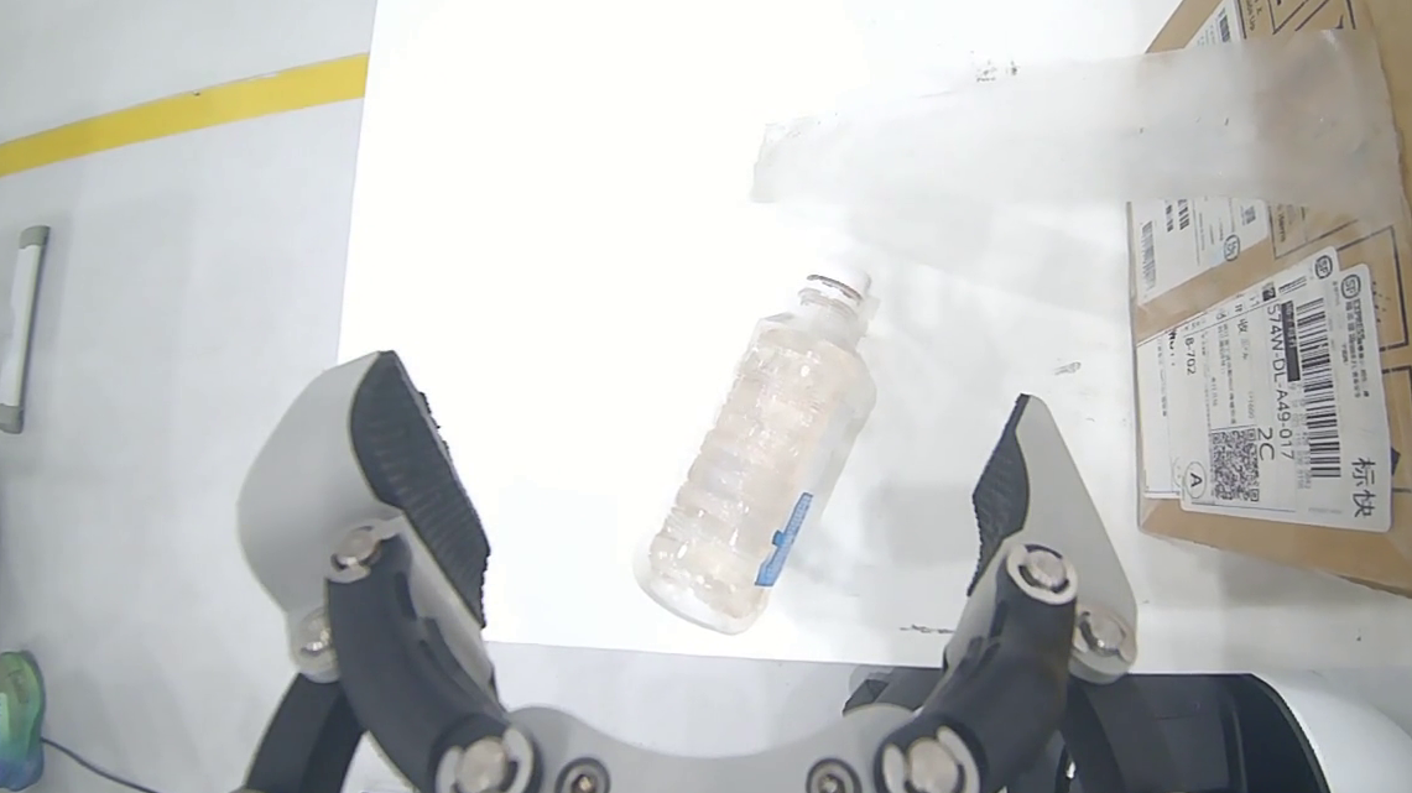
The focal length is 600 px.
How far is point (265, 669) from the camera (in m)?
1.01
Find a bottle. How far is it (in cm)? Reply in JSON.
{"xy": [759, 474], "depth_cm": 26.2}
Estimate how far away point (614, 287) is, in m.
0.35
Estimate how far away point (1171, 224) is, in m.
0.26
